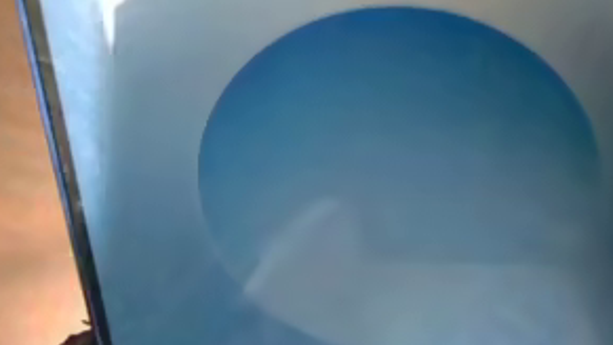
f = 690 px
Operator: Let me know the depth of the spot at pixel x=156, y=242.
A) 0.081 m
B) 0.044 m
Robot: A)
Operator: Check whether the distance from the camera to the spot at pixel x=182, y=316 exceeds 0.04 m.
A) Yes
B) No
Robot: A)
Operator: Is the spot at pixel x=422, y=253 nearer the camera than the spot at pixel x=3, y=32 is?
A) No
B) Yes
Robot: B)
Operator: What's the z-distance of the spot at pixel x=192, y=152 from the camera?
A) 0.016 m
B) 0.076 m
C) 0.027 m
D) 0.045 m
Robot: B)
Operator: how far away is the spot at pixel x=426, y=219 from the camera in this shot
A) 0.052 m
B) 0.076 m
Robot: B)
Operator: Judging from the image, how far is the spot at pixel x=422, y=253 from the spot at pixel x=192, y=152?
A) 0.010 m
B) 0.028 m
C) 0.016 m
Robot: B)
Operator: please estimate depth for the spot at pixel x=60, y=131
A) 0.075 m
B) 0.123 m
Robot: A)
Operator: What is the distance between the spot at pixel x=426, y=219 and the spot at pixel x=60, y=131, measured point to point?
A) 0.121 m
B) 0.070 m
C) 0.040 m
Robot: C)
